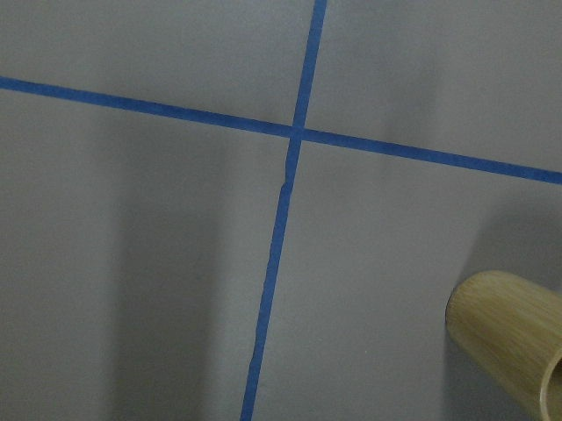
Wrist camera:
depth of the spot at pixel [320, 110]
The spot at pixel [320, 110] sits about 13.4 in away.
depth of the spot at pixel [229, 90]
The spot at pixel [229, 90] sits about 13.3 in away.
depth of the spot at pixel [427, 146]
The spot at pixel [427, 146] sits about 13.5 in away.
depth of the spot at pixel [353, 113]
The spot at pixel [353, 113] sits about 13.4 in away.
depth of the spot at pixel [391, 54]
The spot at pixel [391, 54] sits about 13.2 in away.
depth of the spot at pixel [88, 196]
The spot at pixel [88, 196] sits about 13.7 in away.
